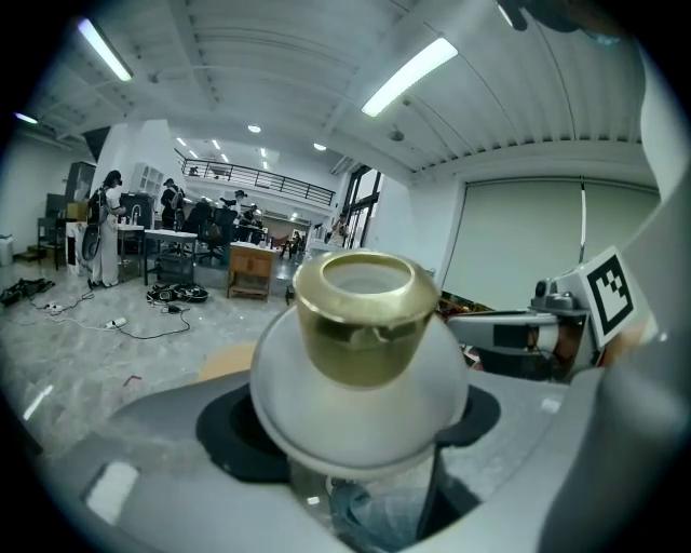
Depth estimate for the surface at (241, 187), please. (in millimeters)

roughly 5242 mm

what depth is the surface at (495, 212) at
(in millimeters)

roughly 1623 mm

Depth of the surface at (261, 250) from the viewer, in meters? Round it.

roughly 1.92 m

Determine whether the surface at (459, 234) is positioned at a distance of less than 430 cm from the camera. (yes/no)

yes

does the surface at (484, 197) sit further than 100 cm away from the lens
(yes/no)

yes

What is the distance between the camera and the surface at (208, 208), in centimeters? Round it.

roughly 224 cm

